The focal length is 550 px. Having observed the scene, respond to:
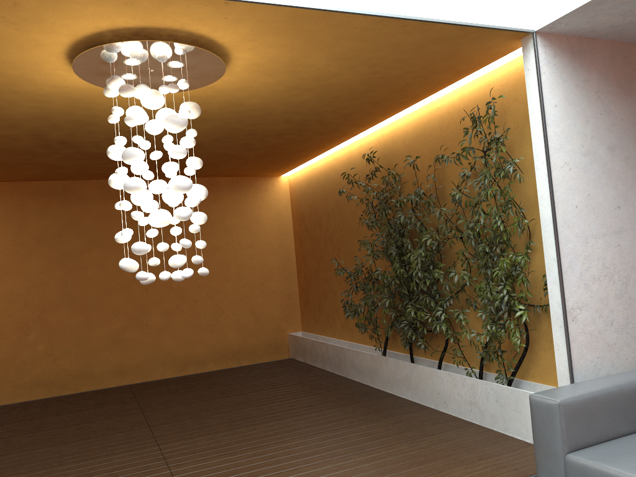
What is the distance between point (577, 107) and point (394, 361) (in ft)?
10.4

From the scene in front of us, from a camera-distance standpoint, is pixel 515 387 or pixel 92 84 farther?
pixel 515 387

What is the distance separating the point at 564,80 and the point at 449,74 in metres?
0.99

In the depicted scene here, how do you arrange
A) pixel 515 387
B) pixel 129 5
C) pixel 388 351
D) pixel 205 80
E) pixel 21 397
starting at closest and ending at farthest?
1. pixel 129 5
2. pixel 205 80
3. pixel 515 387
4. pixel 388 351
5. pixel 21 397

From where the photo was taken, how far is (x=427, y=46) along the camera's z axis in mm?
3973

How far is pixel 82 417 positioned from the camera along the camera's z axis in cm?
622

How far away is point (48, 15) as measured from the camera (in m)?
3.02

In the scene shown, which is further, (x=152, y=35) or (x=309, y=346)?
(x=309, y=346)

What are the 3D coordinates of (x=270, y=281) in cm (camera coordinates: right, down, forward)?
(-77, 70, 896)

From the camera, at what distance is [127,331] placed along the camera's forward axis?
8.04 meters

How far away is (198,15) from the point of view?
3181mm

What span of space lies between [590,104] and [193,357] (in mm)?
6465

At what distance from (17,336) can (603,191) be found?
7263mm

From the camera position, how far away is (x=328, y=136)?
659cm

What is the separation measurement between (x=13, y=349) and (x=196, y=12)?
6.17 m

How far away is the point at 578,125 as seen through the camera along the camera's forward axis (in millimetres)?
3989

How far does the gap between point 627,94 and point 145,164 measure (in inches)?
144

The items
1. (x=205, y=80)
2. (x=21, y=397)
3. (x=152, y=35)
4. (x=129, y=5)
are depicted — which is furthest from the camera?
(x=21, y=397)

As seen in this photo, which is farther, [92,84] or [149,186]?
[92,84]

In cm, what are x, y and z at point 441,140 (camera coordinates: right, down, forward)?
(120, -95, 534)

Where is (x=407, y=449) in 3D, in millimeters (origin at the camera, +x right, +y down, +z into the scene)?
(690, 1638, 4266)

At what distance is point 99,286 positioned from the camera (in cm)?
793

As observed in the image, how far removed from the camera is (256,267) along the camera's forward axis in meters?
8.88
